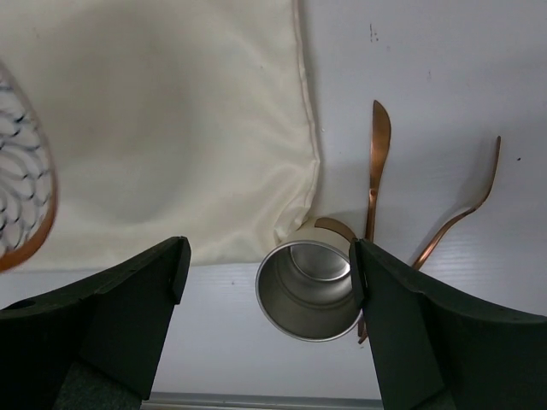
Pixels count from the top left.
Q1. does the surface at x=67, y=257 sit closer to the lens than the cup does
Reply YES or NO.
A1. NO.

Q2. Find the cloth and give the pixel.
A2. x=171, y=120

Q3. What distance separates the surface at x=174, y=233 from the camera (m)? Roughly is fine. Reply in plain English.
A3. The camera is 0.34 metres from the surface at x=174, y=233.

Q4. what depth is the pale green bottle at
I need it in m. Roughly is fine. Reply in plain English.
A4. This photo doesn't show any pale green bottle.

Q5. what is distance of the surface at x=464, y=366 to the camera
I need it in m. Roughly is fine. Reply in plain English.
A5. Close to 0.06 metres.

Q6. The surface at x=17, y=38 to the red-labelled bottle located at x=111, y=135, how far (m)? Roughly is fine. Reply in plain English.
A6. I can't tell, because I don't see any red-labelled bottle.

